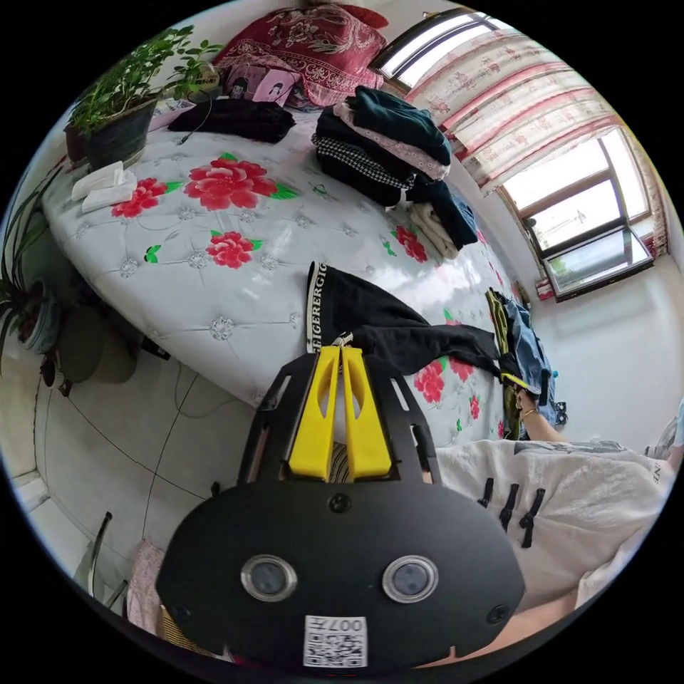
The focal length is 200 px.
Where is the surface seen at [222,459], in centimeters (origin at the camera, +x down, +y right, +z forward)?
(70.7, -76.3, 101.1)

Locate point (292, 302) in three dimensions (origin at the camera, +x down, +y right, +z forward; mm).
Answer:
(-92, -105, 397)

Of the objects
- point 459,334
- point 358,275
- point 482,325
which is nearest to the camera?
point 358,275

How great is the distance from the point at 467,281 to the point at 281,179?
1011mm

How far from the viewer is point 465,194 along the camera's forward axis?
1.514 metres

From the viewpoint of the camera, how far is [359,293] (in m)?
0.483

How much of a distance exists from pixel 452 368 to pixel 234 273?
0.721 meters

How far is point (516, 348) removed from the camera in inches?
39.78

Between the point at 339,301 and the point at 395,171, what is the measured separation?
51.3cm

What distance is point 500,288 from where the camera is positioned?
56.27 inches

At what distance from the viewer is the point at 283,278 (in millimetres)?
399

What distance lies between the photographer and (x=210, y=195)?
1.114 ft

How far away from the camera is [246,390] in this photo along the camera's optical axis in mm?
338

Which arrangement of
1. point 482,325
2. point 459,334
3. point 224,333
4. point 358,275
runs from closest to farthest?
1. point 224,333
2. point 358,275
3. point 459,334
4. point 482,325

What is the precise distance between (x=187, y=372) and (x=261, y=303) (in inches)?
42.75

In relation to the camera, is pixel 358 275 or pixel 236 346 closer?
pixel 236 346

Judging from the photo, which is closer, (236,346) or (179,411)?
(236,346)

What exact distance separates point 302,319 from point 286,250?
0.172 metres

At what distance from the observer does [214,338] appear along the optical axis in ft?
0.992

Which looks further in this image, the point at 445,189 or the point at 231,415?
the point at 231,415

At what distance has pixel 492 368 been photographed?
851mm

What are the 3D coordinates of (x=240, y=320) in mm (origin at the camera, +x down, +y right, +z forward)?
(-47, -185, 331)

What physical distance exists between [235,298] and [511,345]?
4.885ft
